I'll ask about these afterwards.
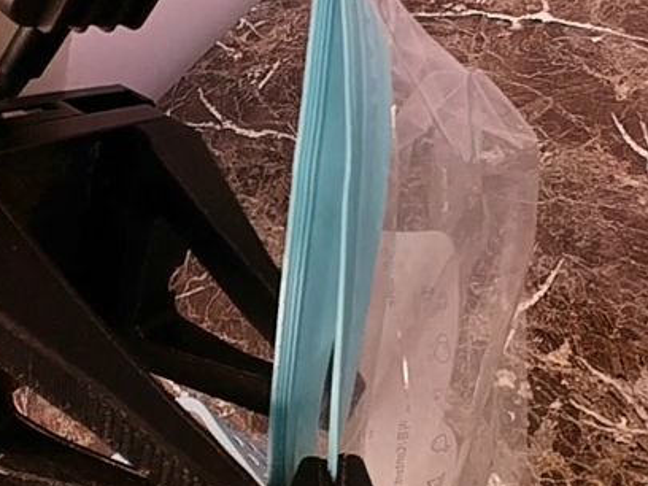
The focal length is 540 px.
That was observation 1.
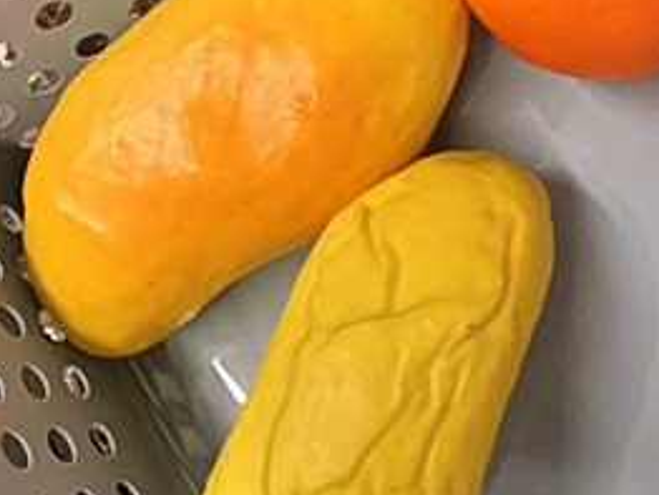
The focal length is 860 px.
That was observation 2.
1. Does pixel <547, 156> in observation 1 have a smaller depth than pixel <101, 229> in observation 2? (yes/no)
No
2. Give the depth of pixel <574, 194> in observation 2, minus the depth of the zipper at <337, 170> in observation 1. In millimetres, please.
102 millimeters
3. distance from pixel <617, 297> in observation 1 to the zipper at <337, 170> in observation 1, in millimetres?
267 millimeters
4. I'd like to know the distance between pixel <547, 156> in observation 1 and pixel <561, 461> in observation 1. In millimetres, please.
205 millimeters
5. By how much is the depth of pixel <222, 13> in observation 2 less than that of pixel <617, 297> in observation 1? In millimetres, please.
130 millimeters
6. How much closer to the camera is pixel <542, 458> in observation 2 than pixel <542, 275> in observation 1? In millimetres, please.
133 millimeters
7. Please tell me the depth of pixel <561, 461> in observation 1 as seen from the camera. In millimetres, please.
257 millimeters
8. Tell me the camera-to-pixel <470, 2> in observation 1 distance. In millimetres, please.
469 millimeters
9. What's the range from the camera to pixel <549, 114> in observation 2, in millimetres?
192 millimeters
